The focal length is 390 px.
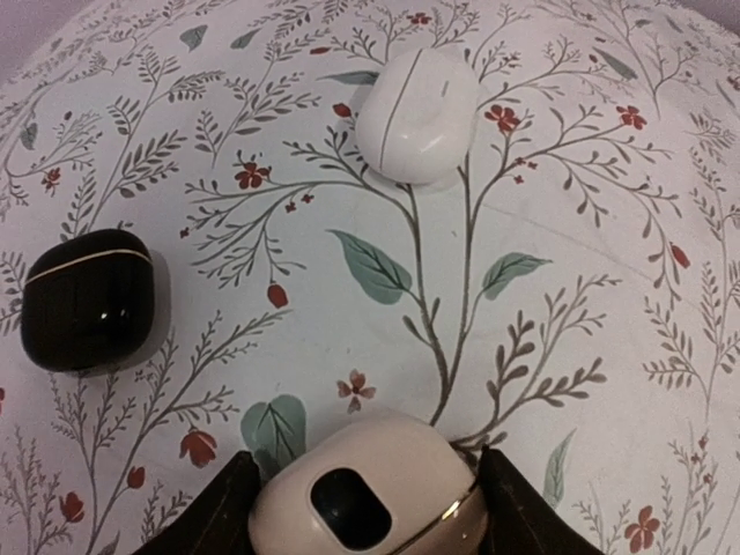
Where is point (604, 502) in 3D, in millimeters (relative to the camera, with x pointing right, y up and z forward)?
(70, -68, 88)

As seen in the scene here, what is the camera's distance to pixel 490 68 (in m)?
0.17

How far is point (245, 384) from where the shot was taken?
0.11 meters

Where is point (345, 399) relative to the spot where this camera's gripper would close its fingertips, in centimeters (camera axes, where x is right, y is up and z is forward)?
(-0.6, 1.7, 1.2)

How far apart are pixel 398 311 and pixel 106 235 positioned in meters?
0.10

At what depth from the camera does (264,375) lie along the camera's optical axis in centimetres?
10.9

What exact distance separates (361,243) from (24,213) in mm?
166

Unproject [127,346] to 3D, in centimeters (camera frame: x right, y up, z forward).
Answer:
(-7.2, -2.2, 10.3)

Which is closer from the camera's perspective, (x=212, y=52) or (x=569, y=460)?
(x=569, y=460)

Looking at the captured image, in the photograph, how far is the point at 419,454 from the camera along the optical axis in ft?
0.25

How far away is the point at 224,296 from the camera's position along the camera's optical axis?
120 millimetres

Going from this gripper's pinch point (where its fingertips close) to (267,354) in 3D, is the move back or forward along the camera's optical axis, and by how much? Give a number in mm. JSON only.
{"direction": "forward", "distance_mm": 18}

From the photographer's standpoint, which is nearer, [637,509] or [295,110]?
[637,509]

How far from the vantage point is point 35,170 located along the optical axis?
0.501ft

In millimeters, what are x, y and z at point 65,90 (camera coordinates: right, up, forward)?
(-193, 117, 183)

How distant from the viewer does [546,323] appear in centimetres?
11.4

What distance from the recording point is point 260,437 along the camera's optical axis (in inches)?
3.98

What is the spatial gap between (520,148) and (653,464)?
0.12 metres

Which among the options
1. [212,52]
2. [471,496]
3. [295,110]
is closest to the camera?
[471,496]

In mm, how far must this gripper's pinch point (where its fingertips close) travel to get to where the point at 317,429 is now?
18

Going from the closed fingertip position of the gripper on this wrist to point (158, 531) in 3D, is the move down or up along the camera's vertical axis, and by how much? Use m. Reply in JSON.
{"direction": "down", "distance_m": 0.024}

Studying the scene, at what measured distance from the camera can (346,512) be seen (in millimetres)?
66

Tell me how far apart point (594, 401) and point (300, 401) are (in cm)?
8.8

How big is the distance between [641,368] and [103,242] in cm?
17.7

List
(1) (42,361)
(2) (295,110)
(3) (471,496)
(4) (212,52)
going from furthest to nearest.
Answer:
(4) (212,52), (2) (295,110), (1) (42,361), (3) (471,496)
